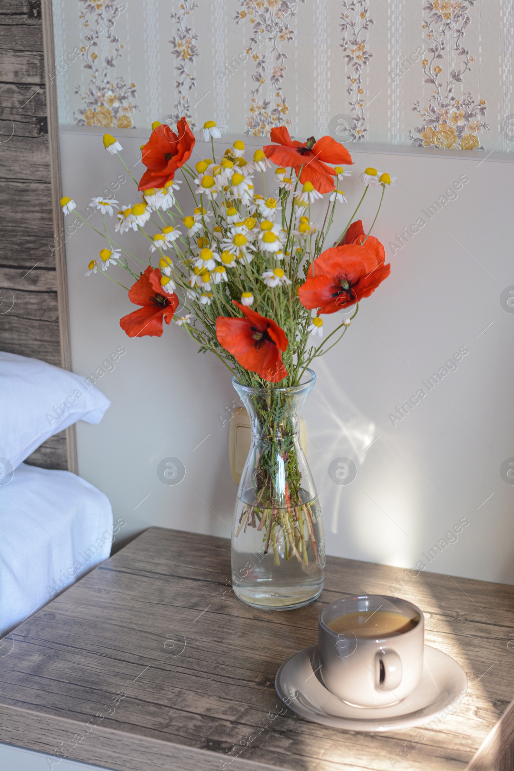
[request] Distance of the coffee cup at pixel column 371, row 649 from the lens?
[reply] 0.739 m
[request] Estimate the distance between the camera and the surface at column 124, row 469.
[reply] 1.115 m
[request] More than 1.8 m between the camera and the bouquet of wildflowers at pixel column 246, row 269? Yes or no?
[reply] no
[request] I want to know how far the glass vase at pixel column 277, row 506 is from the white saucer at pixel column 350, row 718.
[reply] 0.211 m
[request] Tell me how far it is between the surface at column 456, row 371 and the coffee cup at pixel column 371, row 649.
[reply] 0.316 m
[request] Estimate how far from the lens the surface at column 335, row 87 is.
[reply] 0.944 m
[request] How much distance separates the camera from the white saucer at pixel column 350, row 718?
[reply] 0.756 m
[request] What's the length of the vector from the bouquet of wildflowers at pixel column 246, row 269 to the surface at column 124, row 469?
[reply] 0.366 m
